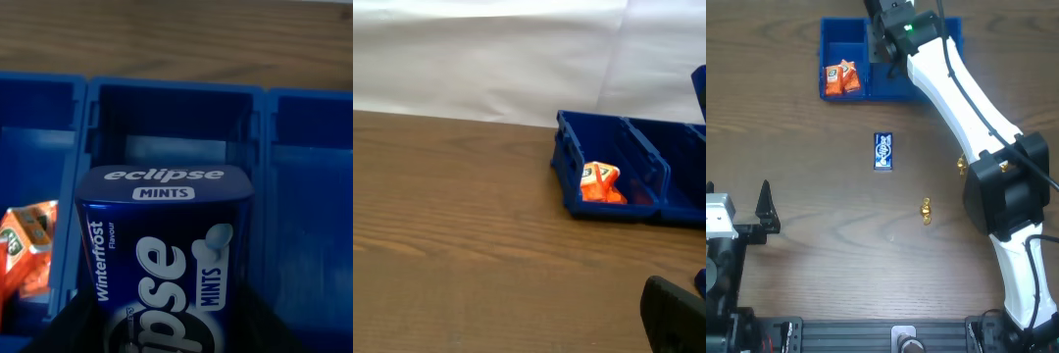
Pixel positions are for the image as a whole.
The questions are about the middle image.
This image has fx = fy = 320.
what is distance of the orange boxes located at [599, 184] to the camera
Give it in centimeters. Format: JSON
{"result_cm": 40}
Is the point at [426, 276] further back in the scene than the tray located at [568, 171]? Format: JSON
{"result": false}
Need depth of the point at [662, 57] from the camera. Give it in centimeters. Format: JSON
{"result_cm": 57}
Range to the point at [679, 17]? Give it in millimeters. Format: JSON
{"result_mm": 543}
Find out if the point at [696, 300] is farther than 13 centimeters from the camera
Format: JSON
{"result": false}
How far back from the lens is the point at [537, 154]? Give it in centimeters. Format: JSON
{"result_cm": 53}
